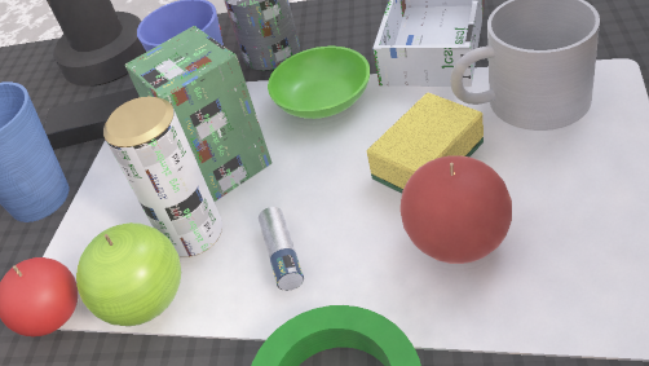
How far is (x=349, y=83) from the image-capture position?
667 mm

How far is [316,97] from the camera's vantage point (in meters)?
0.663

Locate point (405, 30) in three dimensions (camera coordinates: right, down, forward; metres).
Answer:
(0.085, -0.162, 0.715)

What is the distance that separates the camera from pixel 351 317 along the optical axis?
46.2cm

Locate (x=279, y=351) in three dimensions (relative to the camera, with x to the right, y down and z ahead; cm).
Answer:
(-3.0, 11.1, 45.4)

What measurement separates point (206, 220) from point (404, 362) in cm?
19.5

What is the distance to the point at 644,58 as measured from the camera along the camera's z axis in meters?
0.625

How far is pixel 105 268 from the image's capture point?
1.551ft

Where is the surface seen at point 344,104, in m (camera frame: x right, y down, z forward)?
(0.018, -0.072, 0.615)

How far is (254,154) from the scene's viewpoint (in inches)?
23.40

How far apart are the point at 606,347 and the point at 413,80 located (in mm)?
302

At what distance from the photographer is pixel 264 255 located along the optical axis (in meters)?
0.543

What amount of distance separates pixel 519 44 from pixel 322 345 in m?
0.327

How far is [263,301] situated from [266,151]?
0.147 metres

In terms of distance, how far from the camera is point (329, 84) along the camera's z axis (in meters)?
0.674

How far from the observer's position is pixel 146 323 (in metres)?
0.518

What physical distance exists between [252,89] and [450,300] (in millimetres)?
322
